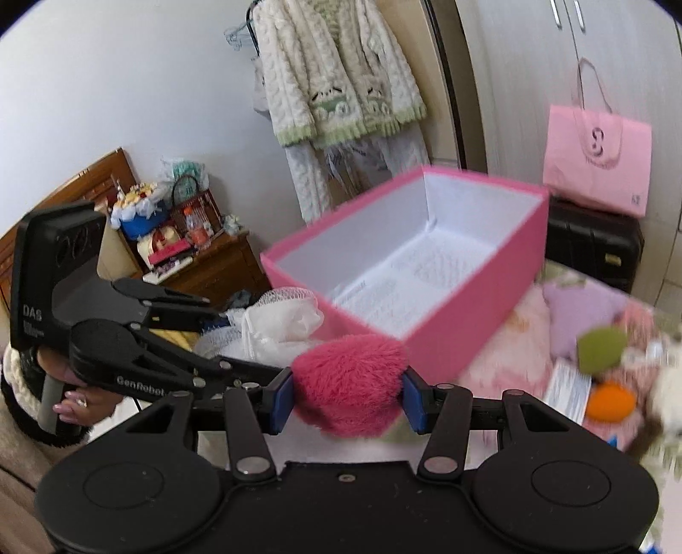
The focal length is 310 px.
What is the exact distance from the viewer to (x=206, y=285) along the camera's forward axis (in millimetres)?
1159

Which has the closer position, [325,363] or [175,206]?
[325,363]

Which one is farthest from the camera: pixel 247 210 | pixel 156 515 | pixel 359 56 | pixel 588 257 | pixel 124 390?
pixel 247 210

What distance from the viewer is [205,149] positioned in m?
1.258

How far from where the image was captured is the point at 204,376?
0.151 m

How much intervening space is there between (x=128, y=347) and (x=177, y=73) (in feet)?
4.929

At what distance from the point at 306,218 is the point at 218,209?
0.585 m

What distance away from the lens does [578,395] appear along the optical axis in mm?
207

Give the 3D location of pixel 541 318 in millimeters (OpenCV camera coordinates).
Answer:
(219, 18, 307)

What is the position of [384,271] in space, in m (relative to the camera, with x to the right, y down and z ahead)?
(0.054, -0.044, 0.440)

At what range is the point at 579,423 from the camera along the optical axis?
0.621ft

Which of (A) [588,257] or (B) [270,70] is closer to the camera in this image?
(A) [588,257]

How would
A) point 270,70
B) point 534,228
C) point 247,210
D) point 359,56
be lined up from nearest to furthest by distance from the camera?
point 534,228 < point 270,70 < point 359,56 < point 247,210

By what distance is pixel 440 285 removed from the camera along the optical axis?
389 mm

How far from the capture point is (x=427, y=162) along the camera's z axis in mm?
1204

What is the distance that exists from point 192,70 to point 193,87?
0.090m

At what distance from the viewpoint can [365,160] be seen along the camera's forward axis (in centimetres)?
142.4

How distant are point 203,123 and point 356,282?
1292mm

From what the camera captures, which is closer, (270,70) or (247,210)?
(270,70)

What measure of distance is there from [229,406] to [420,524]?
6.2 cm

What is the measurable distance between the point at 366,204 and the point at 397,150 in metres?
0.924

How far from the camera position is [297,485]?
0.052 meters

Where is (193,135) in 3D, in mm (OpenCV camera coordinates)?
(-701, -772, 1194)
